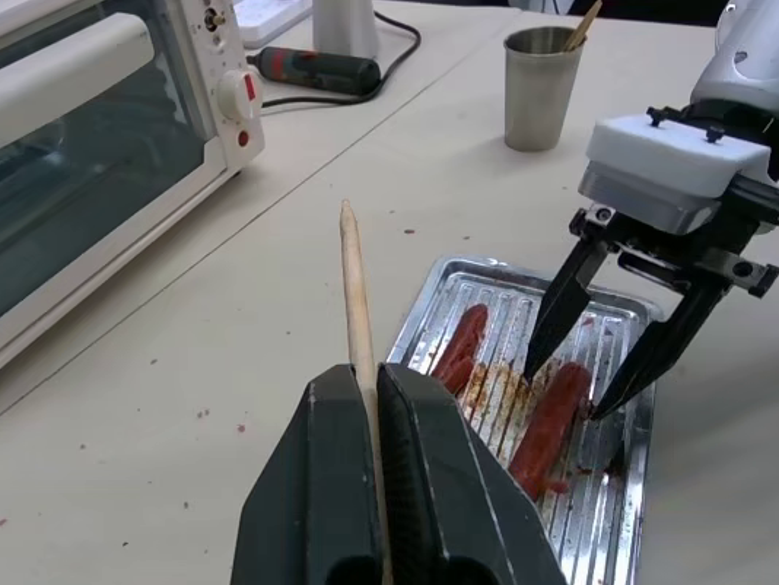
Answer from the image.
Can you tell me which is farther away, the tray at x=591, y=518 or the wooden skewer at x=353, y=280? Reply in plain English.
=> Measured from the camera, the farther of the tray at x=591, y=518 and the wooden skewer at x=353, y=280 is the tray.
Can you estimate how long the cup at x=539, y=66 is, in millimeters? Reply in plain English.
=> In real life, the cup at x=539, y=66 is about 95 millimeters long.
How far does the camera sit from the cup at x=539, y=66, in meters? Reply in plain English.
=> The camera is separated from the cup at x=539, y=66 by 0.430 meters.
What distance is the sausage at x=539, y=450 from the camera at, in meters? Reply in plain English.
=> Looking through the camera, the sausage at x=539, y=450 is about 0.277 meters away.
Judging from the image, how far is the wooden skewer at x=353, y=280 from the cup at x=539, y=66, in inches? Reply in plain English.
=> The cup at x=539, y=66 lies at a distance from the wooden skewer at x=353, y=280 of about 15.4 inches.
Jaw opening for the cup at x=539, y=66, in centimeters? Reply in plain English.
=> The breadth of the cup at x=539, y=66 is about 5.1 centimeters.
